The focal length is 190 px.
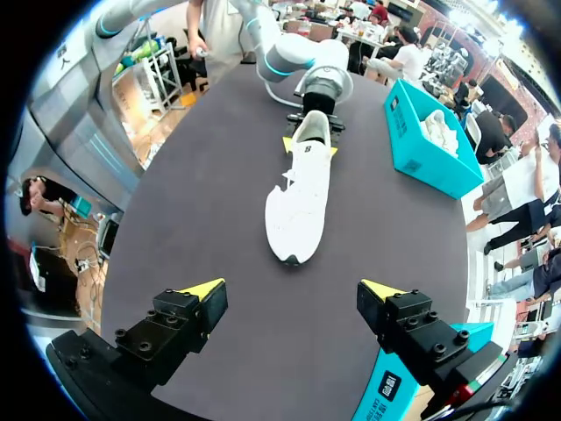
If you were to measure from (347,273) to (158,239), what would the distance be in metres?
0.392

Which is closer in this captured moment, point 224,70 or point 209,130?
point 209,130

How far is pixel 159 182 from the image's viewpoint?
1.161 ft

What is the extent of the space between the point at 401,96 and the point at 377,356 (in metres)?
0.718

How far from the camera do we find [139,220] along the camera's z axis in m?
0.314

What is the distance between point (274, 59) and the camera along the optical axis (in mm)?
344

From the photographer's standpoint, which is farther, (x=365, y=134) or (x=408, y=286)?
(x=365, y=134)

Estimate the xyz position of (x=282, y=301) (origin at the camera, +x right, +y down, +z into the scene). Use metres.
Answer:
(-0.019, 0.151, 0.302)

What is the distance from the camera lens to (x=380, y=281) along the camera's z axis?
33.2 centimetres

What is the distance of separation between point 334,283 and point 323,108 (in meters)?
0.360

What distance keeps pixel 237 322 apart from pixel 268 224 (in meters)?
0.187

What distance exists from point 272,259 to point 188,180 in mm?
258

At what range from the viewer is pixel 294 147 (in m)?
0.317

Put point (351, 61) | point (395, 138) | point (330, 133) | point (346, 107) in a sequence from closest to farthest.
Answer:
point (330, 133), point (395, 138), point (346, 107), point (351, 61)

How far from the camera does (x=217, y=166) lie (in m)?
0.385

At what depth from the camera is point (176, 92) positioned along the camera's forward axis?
4.993 feet

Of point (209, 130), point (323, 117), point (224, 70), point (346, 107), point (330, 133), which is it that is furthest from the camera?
point (224, 70)

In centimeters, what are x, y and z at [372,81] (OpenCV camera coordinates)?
(39.4, -66.5, 67.0)

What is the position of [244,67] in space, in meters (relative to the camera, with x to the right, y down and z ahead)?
(-0.211, -0.639, 0.583)

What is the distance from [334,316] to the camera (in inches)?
11.80

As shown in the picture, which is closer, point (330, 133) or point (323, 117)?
point (323, 117)

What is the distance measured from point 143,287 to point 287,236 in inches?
12.72

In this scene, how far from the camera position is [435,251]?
1.216 feet
